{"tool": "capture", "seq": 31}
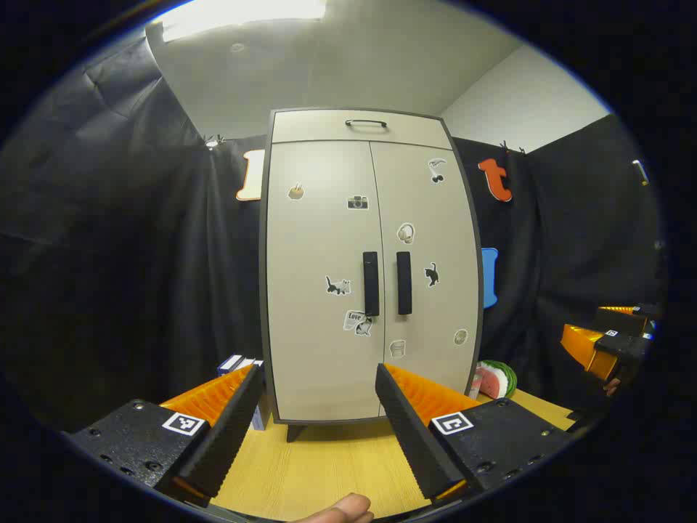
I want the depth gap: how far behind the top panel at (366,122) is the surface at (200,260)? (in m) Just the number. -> 0.275
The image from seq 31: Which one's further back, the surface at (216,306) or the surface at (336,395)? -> surface at (216,306)
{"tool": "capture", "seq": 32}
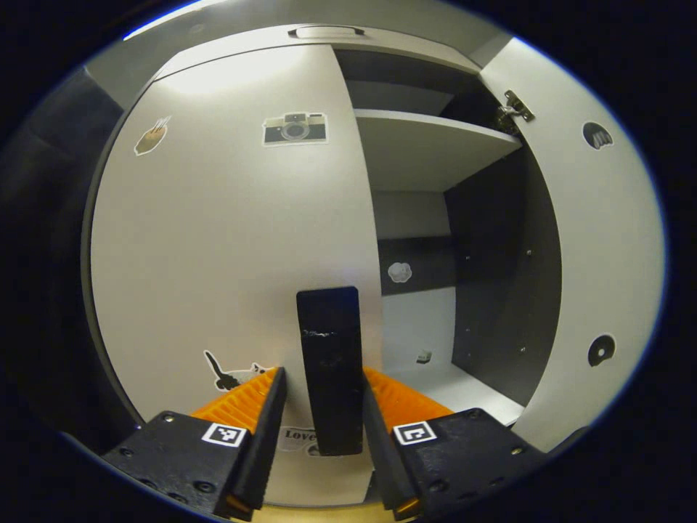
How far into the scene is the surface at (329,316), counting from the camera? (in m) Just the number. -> 0.103
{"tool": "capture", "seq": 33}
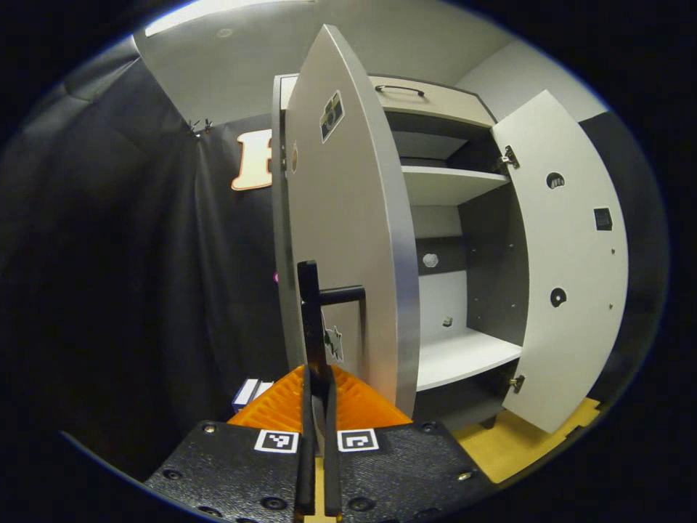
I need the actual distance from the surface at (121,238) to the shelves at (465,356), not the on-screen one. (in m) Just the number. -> 0.843
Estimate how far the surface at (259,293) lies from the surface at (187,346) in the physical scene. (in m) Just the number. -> 0.320
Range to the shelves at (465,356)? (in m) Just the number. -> 0.457
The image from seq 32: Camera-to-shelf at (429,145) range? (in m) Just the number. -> 0.250
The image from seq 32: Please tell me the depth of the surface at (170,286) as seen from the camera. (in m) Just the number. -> 0.123
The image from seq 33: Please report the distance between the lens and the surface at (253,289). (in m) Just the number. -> 0.736
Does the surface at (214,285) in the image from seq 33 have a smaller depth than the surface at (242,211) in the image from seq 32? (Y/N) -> N.
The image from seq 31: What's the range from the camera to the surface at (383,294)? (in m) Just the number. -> 0.482
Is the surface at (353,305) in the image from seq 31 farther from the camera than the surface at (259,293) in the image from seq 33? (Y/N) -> N.
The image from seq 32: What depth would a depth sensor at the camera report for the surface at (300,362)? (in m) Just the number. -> 0.135
